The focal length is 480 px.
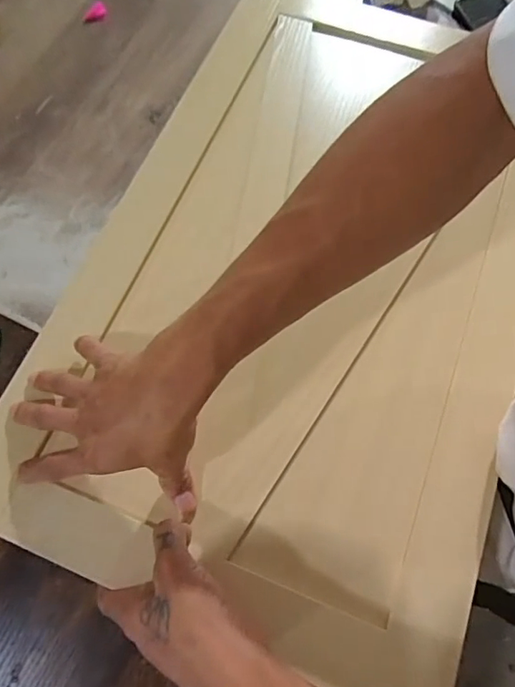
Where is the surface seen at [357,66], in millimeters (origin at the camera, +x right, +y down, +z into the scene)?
(107, -297, 526)

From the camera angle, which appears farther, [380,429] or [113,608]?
[380,429]

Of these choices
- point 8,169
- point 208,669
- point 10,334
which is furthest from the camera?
point 8,169

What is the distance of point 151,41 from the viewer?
2.329 feet

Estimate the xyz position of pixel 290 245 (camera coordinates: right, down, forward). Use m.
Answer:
(0.017, -0.053, 0.260)

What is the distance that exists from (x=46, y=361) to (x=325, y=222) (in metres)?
0.261

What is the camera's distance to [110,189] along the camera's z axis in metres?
0.620

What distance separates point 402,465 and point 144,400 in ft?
0.691

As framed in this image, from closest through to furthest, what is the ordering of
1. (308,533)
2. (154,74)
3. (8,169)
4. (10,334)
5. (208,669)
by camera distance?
(208,669), (308,533), (10,334), (8,169), (154,74)

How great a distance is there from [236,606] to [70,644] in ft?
0.676

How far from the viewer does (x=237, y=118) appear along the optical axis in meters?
0.490

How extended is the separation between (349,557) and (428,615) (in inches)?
2.49

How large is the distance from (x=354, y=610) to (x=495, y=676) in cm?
112.0

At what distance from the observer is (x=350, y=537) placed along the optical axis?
1.182 feet

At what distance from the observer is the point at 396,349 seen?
0.403m

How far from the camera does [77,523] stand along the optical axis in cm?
35.7

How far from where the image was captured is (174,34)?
719mm

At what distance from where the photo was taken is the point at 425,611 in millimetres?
339

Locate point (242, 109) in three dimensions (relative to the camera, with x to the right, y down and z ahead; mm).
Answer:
(-16, -239, 496)

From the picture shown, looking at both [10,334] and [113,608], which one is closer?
[113,608]

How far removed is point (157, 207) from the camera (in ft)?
1.482

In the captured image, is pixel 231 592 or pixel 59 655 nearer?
pixel 231 592

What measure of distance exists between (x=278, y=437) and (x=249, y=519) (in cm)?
6.4
